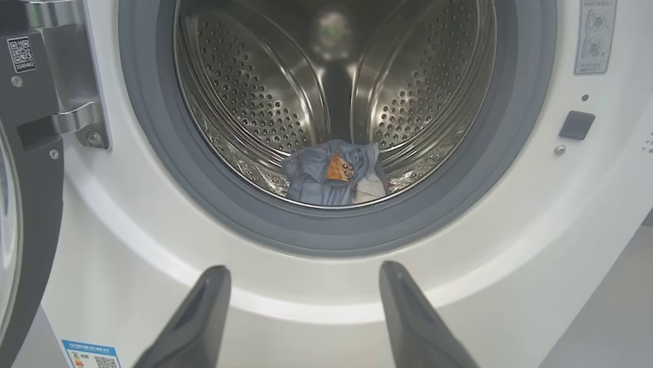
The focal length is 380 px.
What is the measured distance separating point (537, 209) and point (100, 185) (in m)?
0.396

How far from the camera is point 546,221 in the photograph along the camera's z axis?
347mm

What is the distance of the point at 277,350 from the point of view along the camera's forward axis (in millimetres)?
420

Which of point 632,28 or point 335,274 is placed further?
point 335,274

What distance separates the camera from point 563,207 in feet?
1.112

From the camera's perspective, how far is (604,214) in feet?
1.085

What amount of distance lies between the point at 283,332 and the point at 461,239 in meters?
0.211

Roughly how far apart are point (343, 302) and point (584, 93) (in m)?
0.288

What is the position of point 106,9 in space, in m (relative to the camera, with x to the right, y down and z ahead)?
(-0.156, -0.124, 0.266)

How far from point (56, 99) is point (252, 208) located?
0.590ft

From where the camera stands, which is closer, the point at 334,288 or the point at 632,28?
the point at 632,28

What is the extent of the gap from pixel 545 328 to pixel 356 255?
224mm

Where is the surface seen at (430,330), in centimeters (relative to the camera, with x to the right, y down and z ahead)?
(2.1, 3.0, 7.7)

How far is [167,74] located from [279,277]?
0.220m

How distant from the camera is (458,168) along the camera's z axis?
353 mm

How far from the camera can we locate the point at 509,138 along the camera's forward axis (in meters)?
0.315

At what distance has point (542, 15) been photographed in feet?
0.889

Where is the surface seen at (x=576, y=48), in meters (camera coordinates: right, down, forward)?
(0.182, -0.099, 0.282)

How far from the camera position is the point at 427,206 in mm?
356

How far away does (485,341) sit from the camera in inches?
16.19
